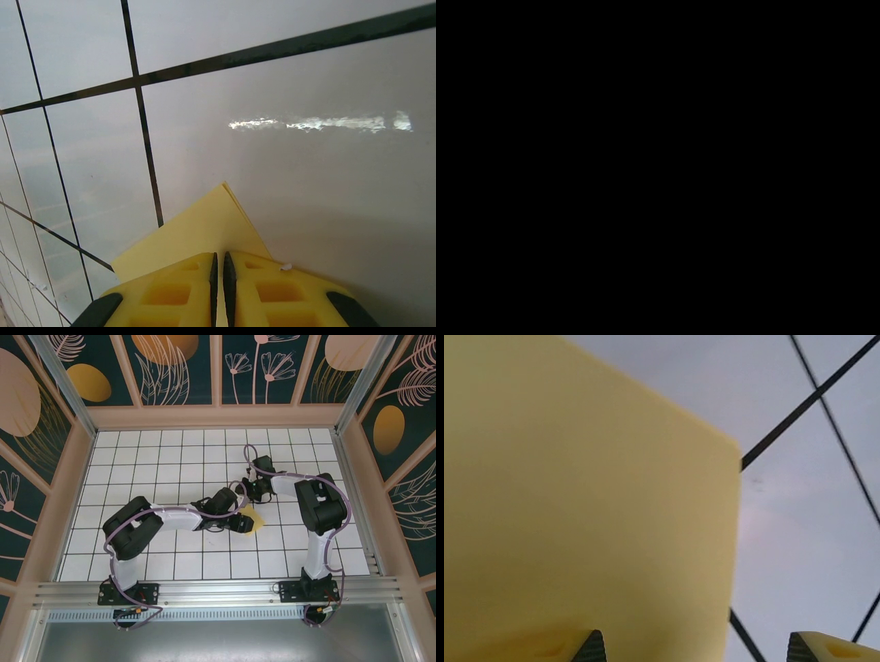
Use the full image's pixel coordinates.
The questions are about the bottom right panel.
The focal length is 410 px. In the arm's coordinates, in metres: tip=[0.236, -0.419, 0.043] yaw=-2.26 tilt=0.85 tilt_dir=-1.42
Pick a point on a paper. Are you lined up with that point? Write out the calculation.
Paper: at (538, 509)
Going straight down, the gripper lands at: (627, 629)
Error right in the picture ≈ -0.027 m
Error up in the picture ≈ 0.033 m
Picture right, in the arm's axes = (cos(yaw), sin(yaw)) = (cos(-2.26), sin(-2.26)) = (-0.636, -0.772)
Picture up, in the arm's axes = (-sin(yaw), cos(yaw)) = (0.772, -0.636)
Move = error right × picture right + error up × picture up = -0.027 × (-0.636, -0.772) + 0.033 × (0.772, -0.636) = (0.043, 0.000) m
Goal = tip + move = (0.236, -0.419) + (0.043, 0.000) = (0.279, -0.419) m
Distance to move = √(0.043² + 0.000²) = 0.043 m
Lined up (within 0.02 m)? 0.043 ≥ 0.02, so no
